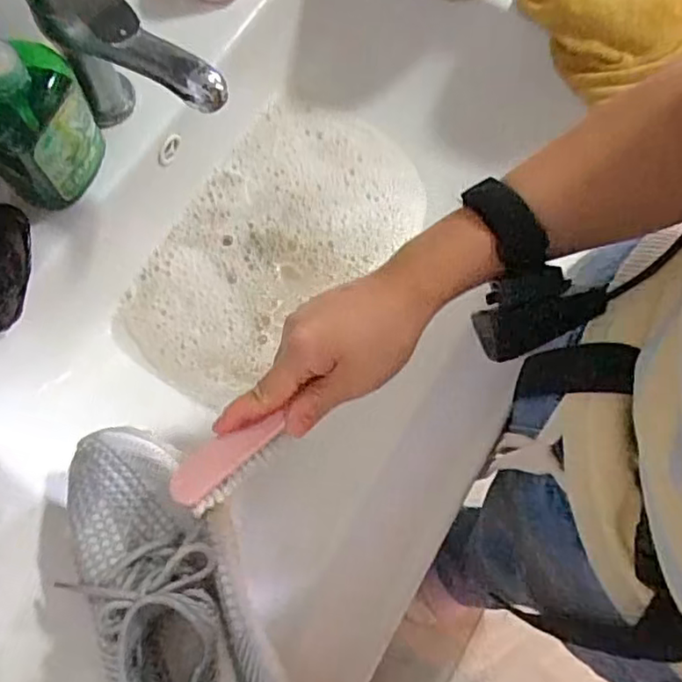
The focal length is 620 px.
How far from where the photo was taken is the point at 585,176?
35.4 centimetres

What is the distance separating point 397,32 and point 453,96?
0.084 metres

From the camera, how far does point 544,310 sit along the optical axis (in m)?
0.377

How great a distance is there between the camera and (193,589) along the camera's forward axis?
1.237ft

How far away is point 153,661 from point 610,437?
0.299 meters

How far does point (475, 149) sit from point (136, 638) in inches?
20.54

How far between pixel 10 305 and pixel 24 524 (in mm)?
156

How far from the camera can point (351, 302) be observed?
36.9 centimetres

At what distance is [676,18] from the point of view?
1.700 ft

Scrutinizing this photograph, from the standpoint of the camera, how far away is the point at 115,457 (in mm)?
409

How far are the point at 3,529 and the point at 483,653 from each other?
0.978 metres

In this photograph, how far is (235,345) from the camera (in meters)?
0.583

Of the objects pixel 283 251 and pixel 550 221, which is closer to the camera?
pixel 550 221

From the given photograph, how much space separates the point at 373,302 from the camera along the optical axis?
1.195 feet

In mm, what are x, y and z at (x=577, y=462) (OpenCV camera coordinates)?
(135, 68, 382)

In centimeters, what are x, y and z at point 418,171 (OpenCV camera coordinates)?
(8.1, -17.9, 65.0)

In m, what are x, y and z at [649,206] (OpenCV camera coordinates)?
(0.173, -0.078, 0.364)

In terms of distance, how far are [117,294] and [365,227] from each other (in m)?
0.252

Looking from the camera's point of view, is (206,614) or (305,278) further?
(305,278)

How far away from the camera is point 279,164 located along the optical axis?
0.622m
